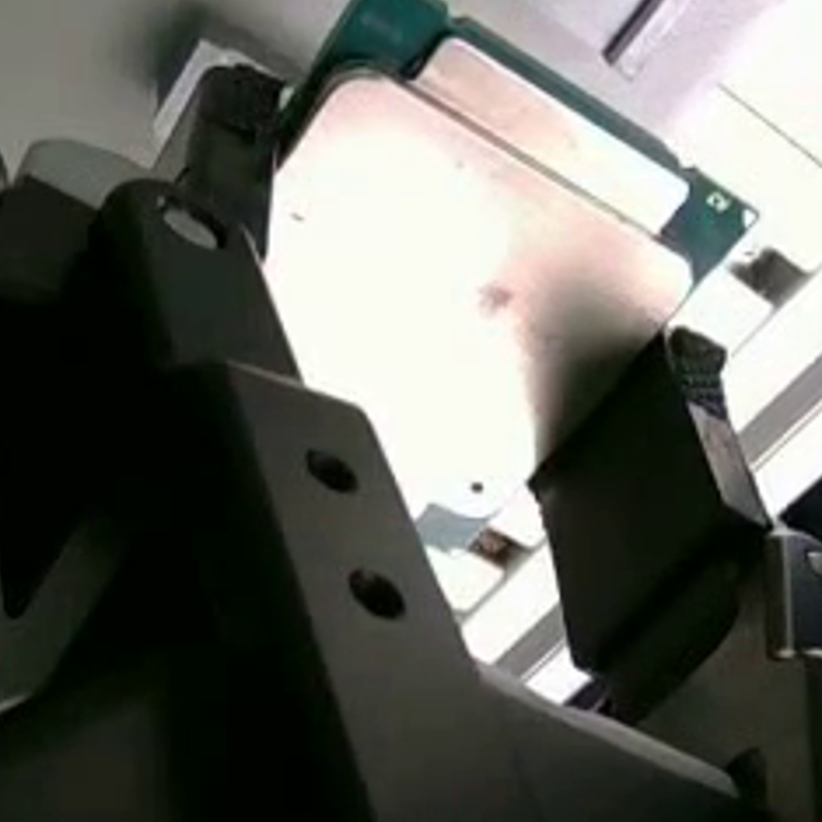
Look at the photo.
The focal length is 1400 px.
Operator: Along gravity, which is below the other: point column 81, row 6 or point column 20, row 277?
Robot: Of point column 81, row 6 and point column 20, row 277, point column 81, row 6 is lower.
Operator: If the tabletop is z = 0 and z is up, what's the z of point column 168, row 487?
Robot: Relative to the tabletop, the height of point column 168, row 487 is 148 millimeters.
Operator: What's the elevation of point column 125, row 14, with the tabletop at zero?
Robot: Point column 125, row 14 is 0 millimeters above the tabletop.
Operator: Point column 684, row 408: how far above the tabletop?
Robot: Relative to the tabletop, the height of point column 684, row 408 is 104 millimeters.
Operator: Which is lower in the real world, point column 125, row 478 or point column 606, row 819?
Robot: The one that's lower is point column 125, row 478.
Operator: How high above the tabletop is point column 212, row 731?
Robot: Measured up from the tabletop, point column 212, row 731 is at 167 millimeters.
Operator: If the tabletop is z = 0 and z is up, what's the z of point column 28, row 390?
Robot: Relative to the tabletop, the height of point column 28, row 390 is 127 millimeters.
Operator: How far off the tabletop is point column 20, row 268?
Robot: Relative to the tabletop, the height of point column 20, row 268 is 121 millimeters.
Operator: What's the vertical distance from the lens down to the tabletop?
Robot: The lens's height over the tabletop is 219 millimeters.
